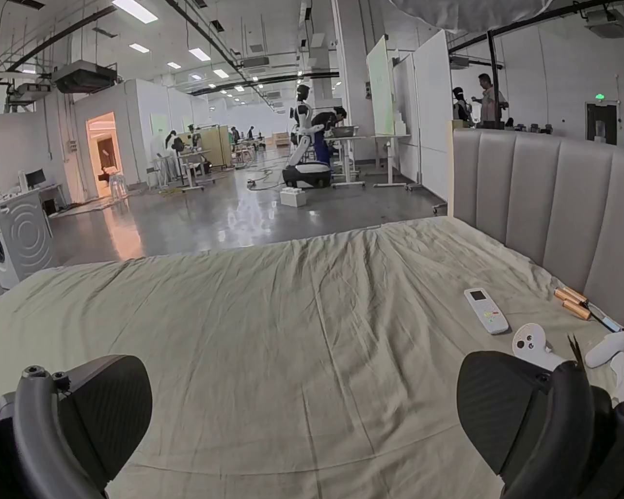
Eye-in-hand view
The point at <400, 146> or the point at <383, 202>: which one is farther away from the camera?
The point at <400, 146>
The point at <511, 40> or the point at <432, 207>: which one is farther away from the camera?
The point at <511, 40>
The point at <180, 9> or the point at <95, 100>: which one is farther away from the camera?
The point at <95, 100>
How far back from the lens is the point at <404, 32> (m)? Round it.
4.8 m
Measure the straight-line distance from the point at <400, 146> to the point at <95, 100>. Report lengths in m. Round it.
7.4 m
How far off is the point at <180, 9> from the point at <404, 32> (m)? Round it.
4.9 m
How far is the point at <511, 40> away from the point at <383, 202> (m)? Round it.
7.6 m
